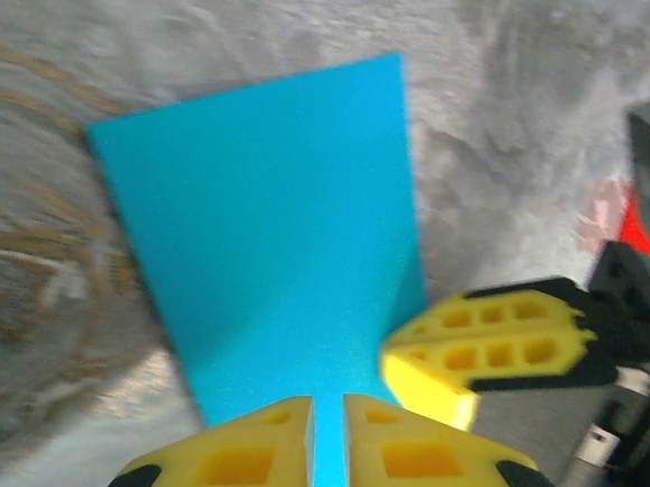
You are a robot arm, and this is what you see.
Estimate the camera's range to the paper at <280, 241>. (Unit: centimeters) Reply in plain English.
From where the picture was taken, the paper at <280, 241> is about 12.1 cm away.

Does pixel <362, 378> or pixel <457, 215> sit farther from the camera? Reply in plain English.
Of pixel <362, 378> and pixel <457, 215>, the one sitting further away is pixel <457, 215>.

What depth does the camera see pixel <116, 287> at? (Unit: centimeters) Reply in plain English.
In camera coordinates, pixel <116, 287> has a depth of 9.3 cm.

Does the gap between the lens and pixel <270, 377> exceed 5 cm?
yes

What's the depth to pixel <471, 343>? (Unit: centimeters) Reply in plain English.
Pixel <471, 343> is at a depth of 14.3 cm.

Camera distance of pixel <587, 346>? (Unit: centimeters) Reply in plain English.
In camera coordinates, pixel <587, 346> has a depth of 12.8 cm.

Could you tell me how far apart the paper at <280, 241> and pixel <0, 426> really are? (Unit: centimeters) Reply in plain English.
The vector from the paper at <280, 241> to pixel <0, 426> has a length of 7.3 cm.

